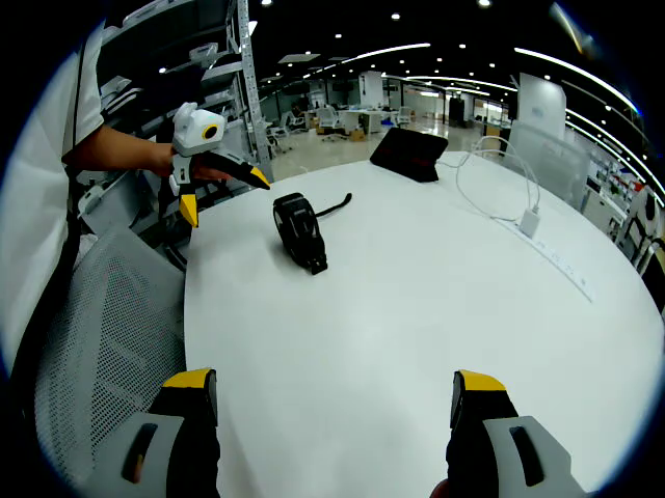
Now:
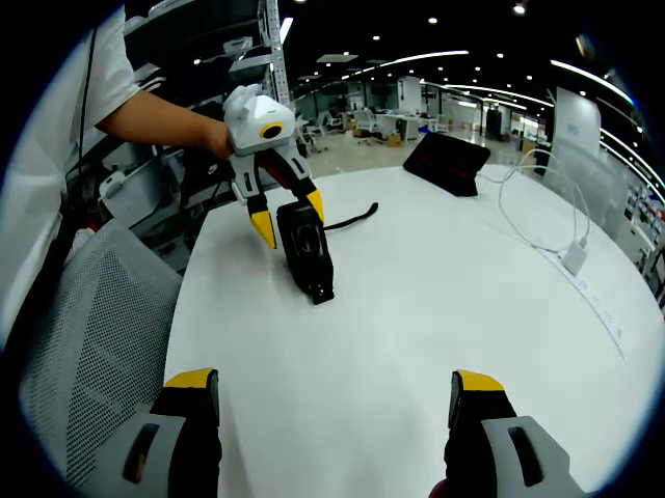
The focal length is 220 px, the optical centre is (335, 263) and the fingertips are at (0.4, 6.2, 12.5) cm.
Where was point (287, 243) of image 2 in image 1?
[284, 228]
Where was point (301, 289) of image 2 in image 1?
[300, 265]
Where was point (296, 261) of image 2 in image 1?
[295, 242]
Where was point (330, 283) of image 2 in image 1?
[324, 257]
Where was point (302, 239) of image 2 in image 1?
[301, 221]
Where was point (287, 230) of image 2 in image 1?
[286, 216]
